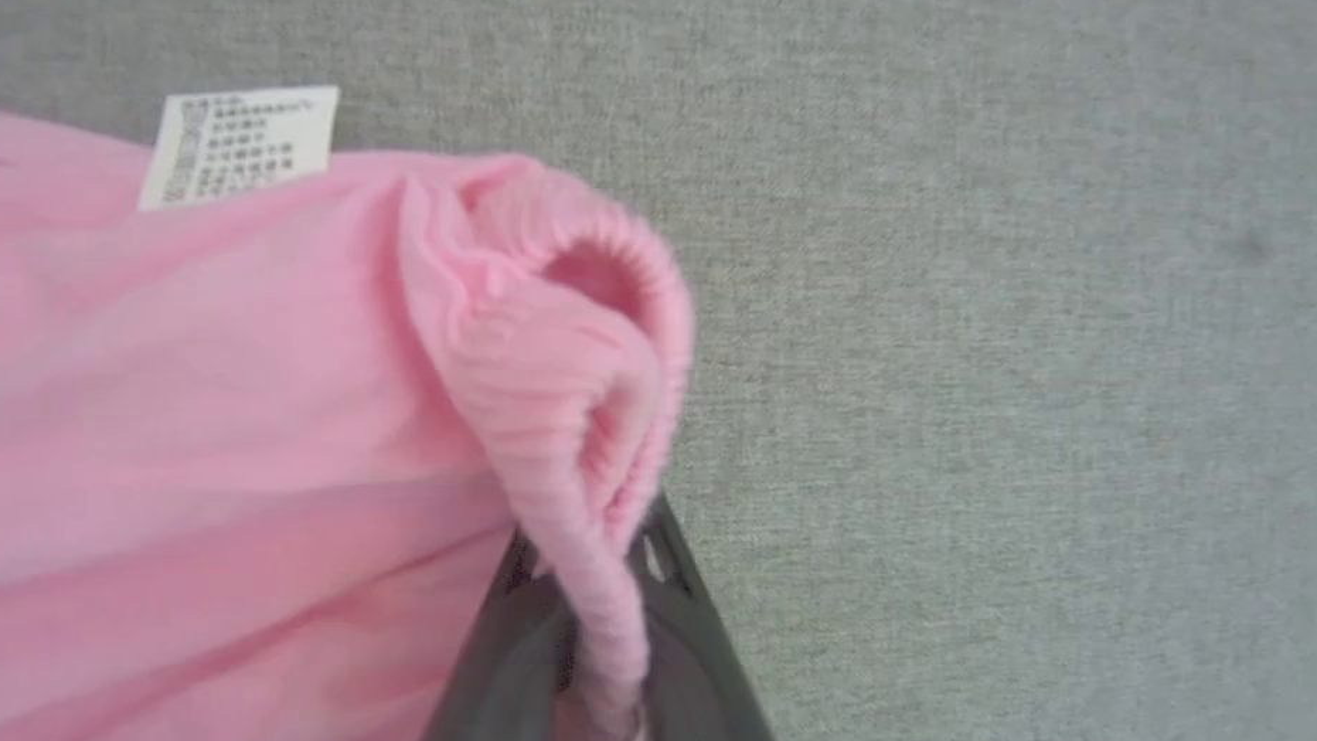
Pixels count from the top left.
| physical length of the label at pixel (238, 143) | 28 millimetres |
| the label at pixel (238, 143) depth (from camera) | 111 millimetres |
